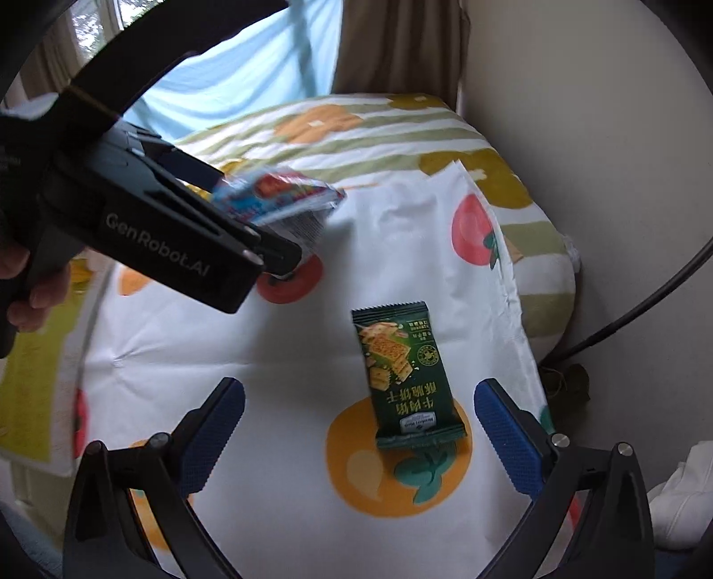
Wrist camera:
Is the spot at <325, 174> nearer than 30cm to the camera or not? Reply YES or NO.
NO

So which is further, the spot at <577, 280> or the spot at <447, 335>?
the spot at <577, 280>

What's the range from the camera to the spot at <532, 335>? In cm, please.
42cm

Checking: how far is the spot at <131, 338> from my camera right now? In cm, please.
21cm

Find the depth of the spot at <435, 289>. In cm, please.
21cm

How far from the camera would you say the spot at <465, 267> is? In cm, please.
21cm

Distance from the spot at <435, 289> to the spot at <465, 267>? In cm, please.
3cm

